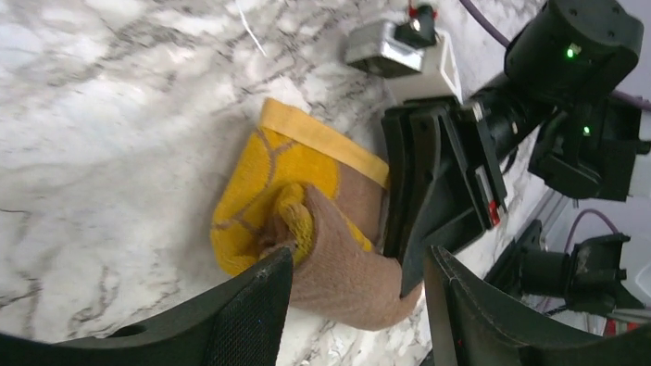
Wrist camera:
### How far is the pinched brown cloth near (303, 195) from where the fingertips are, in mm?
71 millimeters

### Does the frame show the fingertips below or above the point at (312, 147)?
below

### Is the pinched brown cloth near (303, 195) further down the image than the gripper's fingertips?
no

